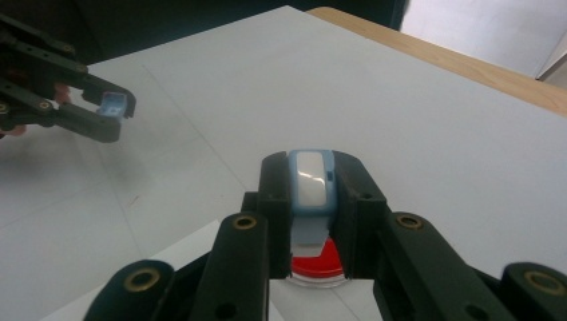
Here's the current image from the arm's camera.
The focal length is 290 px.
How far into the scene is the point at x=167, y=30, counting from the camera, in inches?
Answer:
The depth is 41.6 in.
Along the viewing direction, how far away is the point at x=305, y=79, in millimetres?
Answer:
Around 362 mm.
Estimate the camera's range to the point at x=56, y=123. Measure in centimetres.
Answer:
Roughly 20.6 cm.
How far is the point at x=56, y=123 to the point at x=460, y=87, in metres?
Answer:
Best guess: 0.393 m.
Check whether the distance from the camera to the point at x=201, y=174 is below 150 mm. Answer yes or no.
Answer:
No.
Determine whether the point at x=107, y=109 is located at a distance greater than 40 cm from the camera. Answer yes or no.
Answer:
No.
